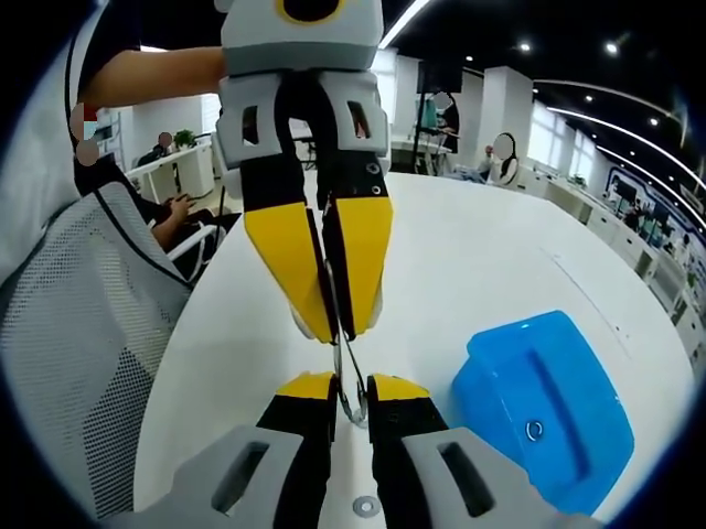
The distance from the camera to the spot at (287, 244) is 6.9cm.
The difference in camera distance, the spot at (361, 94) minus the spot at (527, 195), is -67.2cm.
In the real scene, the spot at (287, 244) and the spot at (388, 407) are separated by 6.7cm, point to point.
